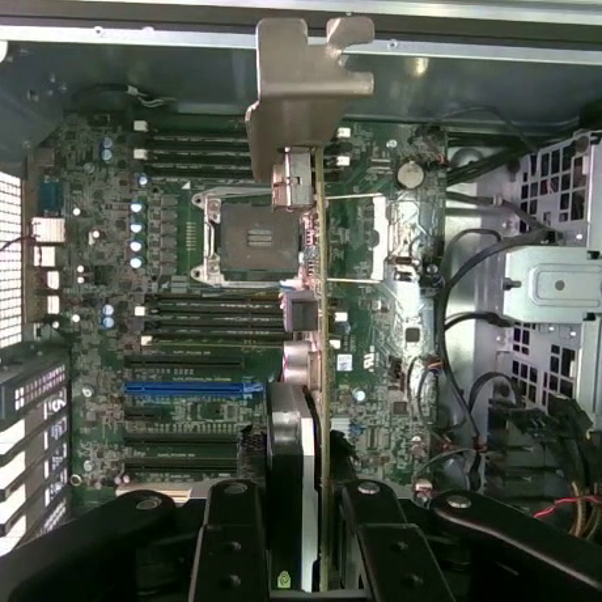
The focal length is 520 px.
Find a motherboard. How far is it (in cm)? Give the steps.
Pixel: (172, 267)
Opposite edges: (48, 313), (430, 292)
Size in pixels = sqrt((430 - 48)^2 + (313 - 292)^2) = 383 px
Actual size: about 28.7 cm
Distance from the camera = focal length * actual size / size in pixels = 520 * 28.7 / 383 = 39.0 cm
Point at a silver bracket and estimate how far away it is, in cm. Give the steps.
Pixel: (555, 284)
Opposite edges: (569, 322), (572, 248)
Size in pixels = sqrt((572 - 569)^2 + (322 - 248)^2) = 74 px
Actual size: about 4.7 cm
Distance from the camera = focal length * actual size / size in pixels = 520 * 4.7 / 74 = 33.0 cm
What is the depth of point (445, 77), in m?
0.28
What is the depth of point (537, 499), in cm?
33.5
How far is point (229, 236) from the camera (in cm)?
38.8
